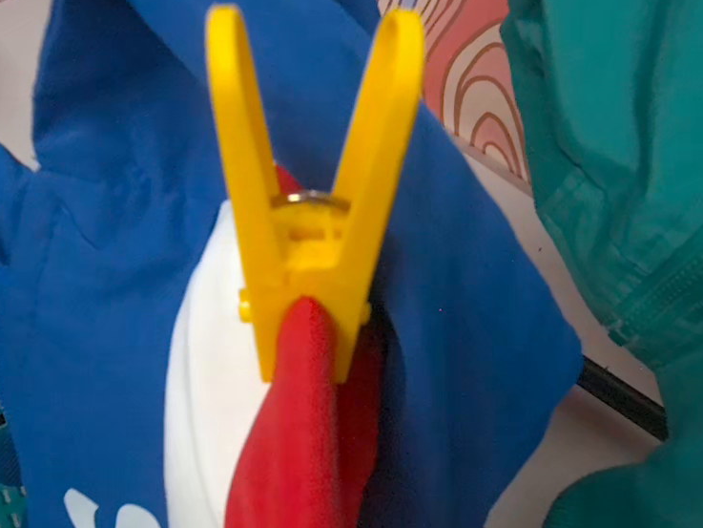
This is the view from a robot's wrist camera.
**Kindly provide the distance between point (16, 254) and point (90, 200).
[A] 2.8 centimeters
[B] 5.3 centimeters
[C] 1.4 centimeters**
[A] 2.8 centimeters

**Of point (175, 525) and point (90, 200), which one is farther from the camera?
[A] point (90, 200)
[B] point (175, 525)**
[A] point (90, 200)

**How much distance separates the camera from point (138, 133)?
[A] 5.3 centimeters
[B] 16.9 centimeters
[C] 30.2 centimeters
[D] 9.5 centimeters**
[B] 16.9 centimeters

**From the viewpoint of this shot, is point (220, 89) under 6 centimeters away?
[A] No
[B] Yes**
[A] No

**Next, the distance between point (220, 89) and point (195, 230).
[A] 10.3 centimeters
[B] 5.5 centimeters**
[A] 10.3 centimeters

